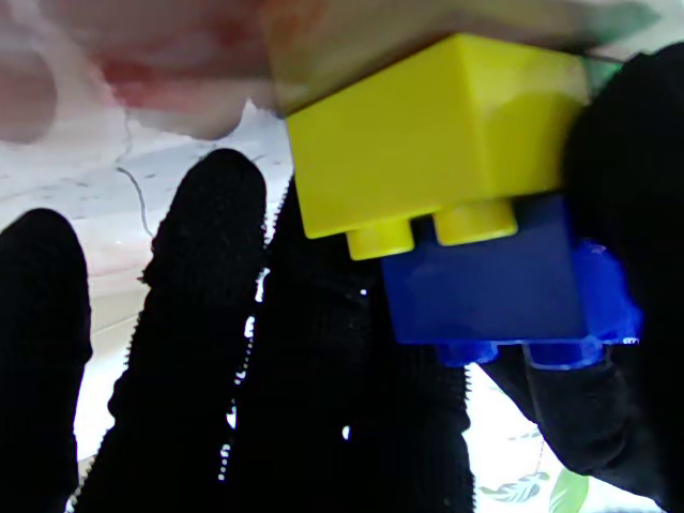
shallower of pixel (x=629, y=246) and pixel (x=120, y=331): pixel (x=629, y=246)
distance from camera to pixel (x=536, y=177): 78 mm
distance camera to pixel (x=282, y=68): 71 mm
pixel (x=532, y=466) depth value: 894 mm
